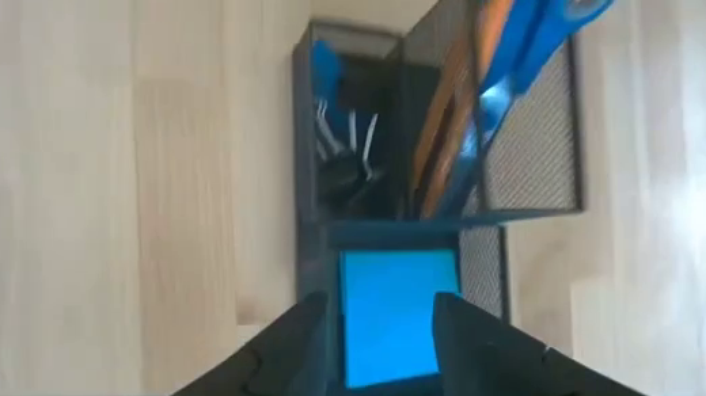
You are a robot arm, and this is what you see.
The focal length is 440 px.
1. How far apart are the fingertips and the orange pencil at (455,109)? In cm, please. Tell me briefly.
approx 13.2 cm
2. How far past the fingertips, in the pointing direction, is the small blue eraser at (323,61)? In cm, please. Tell me briefly.
16.0 cm along the approach axis.
3. How far left/right must the TCP travel to sit in line with the small blue eraser at (323,61)? In cm, please. Tell me briefly.
About 2.3 cm to the left, I think.
4. on the wrist cam picture how far up or down is the small blue eraser at (323,61) from where the fingers aim
In cm, please. Tell me briefly.
That's 6.4 cm up, gripper frame.
